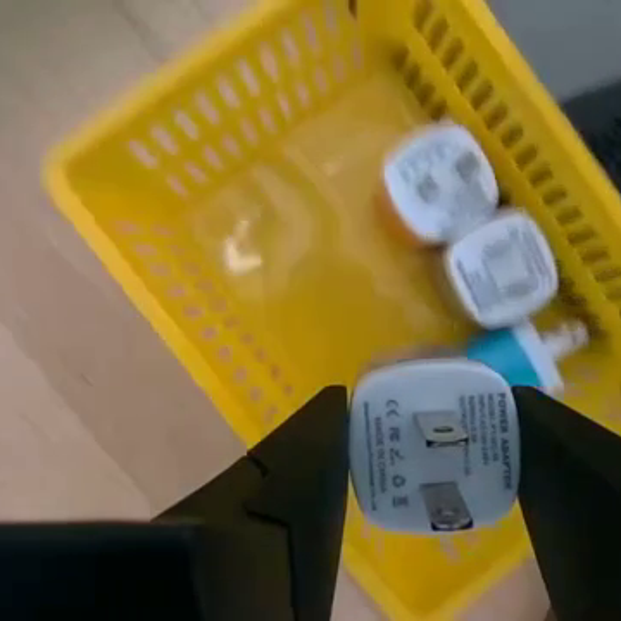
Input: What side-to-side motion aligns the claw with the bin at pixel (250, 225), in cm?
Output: Left: 5.2 centimeters.
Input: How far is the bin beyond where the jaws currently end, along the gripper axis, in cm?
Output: 9.3 centimeters.
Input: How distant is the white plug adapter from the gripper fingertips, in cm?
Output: 1.5 centimeters.
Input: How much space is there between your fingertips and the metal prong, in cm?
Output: 2.0 centimeters.
